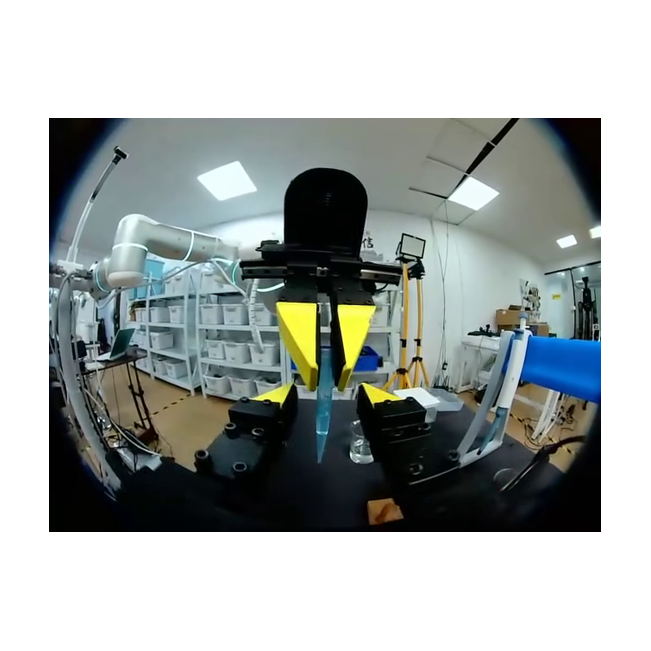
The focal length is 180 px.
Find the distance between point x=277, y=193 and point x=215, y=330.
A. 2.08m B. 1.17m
A
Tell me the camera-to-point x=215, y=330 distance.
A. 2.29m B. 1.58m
A
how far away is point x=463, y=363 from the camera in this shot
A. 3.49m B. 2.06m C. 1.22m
B
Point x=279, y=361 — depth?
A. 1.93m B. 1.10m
A
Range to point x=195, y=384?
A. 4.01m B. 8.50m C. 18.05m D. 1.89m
D
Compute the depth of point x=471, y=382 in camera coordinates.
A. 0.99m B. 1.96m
B
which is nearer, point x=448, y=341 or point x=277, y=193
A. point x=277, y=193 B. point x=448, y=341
A
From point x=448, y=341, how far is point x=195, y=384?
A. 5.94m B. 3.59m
B
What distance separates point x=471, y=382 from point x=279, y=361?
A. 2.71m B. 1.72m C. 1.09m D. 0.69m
A
